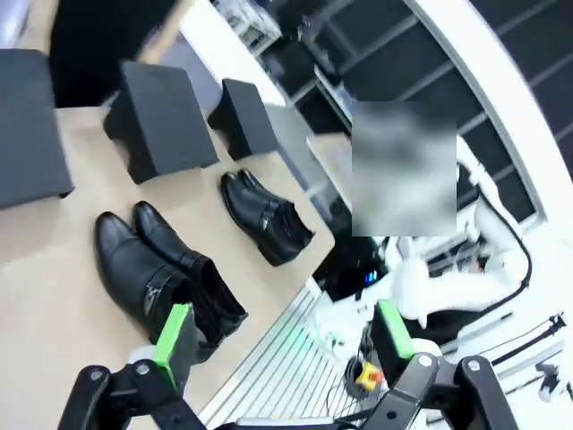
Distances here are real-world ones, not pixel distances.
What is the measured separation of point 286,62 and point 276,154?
4.11m

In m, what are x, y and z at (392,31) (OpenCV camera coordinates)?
(1.533, -2.695, 3.933)

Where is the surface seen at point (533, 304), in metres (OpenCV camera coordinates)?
(2.779, 0.943, 2.801)

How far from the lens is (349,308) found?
1005 mm

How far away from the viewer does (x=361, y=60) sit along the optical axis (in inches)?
167.61

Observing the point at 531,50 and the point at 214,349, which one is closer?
the point at 214,349

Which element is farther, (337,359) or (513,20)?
(513,20)

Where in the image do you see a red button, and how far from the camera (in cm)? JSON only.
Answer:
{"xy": [368, 375], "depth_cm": 102.2}

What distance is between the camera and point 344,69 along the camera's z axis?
4.40 metres

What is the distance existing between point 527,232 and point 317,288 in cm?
448.2

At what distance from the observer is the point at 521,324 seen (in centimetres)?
268.2

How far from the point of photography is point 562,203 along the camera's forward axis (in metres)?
3.33

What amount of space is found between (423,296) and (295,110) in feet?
13.39

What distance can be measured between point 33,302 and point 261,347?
60.9 centimetres

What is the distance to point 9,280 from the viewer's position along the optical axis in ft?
0.98

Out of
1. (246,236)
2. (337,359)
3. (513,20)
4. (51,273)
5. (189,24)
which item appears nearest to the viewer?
(51,273)

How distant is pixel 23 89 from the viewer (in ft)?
1.06

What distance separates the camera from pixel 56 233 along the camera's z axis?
1.290ft
